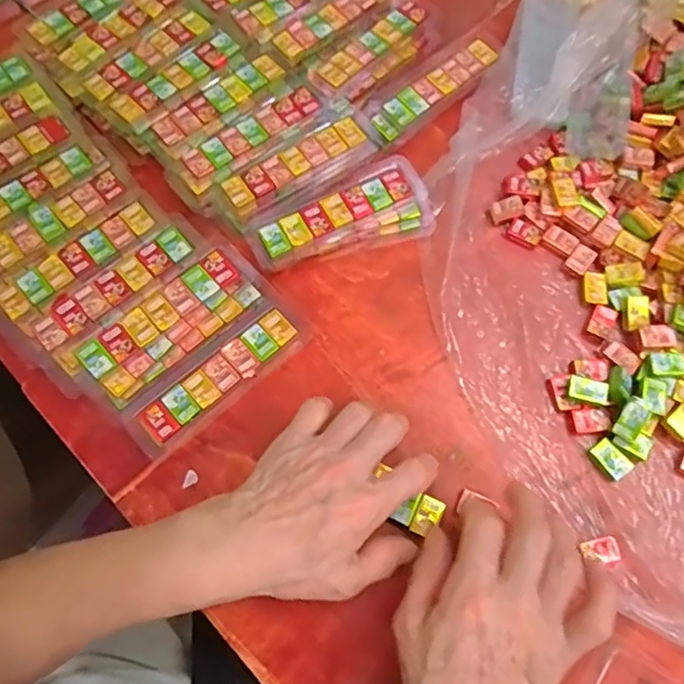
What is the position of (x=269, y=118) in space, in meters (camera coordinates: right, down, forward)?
(-0.059, -0.181, 0.448)

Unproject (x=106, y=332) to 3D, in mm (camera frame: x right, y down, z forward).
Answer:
(-160, -6, 376)

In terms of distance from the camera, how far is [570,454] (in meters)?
0.382

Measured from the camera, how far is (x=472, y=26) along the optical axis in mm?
534

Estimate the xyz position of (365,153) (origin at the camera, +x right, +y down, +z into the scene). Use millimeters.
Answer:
(19, -155, 454)

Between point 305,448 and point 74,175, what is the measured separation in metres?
0.285

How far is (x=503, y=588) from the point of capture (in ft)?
0.922

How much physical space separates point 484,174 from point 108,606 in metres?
0.405

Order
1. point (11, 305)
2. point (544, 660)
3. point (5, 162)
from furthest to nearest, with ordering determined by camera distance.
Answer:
point (5, 162) → point (11, 305) → point (544, 660)

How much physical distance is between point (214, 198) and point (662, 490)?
388 mm

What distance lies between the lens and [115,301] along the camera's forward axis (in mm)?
387

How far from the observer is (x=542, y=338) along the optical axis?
0.414 meters

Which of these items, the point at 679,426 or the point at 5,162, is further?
the point at 5,162

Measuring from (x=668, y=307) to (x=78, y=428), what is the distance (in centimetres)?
43.4

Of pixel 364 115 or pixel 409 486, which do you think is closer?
pixel 409 486

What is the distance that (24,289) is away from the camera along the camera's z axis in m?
0.391

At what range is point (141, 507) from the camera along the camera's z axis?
0.371 m

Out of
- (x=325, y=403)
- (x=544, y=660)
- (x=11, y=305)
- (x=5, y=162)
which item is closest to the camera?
(x=544, y=660)

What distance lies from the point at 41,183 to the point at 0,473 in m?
0.246

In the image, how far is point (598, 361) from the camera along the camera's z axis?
0.398 m

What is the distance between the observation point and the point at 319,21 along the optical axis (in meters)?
0.490

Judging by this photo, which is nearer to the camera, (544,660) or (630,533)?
(544,660)

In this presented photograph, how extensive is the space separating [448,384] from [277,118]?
0.253m
